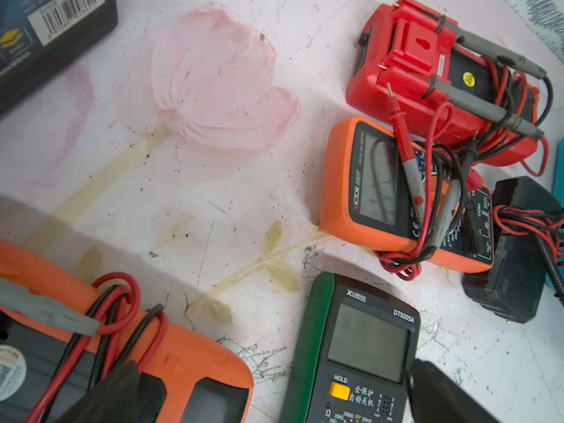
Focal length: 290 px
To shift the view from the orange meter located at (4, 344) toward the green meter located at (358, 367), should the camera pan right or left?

right

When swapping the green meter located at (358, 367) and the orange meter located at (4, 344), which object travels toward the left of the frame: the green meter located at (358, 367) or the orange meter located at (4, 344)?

the green meter

